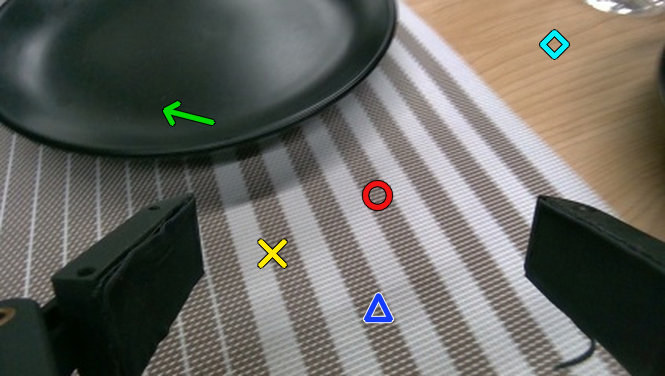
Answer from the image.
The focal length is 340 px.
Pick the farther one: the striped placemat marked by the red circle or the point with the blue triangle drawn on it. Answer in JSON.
{"answer": "striped placemat marked by the red circle"}
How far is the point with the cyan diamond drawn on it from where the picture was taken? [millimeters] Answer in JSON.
{"answer_mm": 207}
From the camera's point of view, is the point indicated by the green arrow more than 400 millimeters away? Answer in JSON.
{"answer": false}
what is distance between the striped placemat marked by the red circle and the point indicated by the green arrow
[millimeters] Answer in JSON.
{"answer_mm": 111}
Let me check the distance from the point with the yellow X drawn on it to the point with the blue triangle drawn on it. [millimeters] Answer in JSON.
{"answer_mm": 45}
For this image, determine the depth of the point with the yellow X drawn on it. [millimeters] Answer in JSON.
{"answer_mm": 132}
